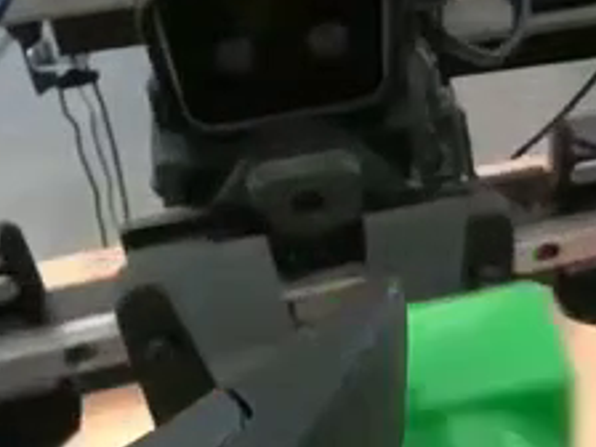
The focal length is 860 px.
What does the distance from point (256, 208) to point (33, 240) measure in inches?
100.51

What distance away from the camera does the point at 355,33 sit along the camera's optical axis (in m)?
0.176

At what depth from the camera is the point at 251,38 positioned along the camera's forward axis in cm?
17.5

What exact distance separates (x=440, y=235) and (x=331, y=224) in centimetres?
2.4

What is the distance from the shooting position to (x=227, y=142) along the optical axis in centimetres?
18.9

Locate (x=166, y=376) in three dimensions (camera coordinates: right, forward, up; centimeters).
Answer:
(-2.5, 18.1, -3.0)

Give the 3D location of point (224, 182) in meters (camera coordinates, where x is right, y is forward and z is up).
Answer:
(-0.014, 0.189, 0.009)

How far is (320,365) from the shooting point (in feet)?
0.265

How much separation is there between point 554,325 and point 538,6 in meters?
0.747

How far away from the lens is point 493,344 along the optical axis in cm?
11.5

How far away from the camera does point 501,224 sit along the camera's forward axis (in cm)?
17.3

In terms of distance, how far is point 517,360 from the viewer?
11.3cm

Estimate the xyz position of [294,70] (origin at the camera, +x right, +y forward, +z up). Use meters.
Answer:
(0.000, 0.182, 0.032)

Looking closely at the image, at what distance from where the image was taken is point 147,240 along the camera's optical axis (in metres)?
0.187

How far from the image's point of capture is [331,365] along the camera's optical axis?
8.1 cm
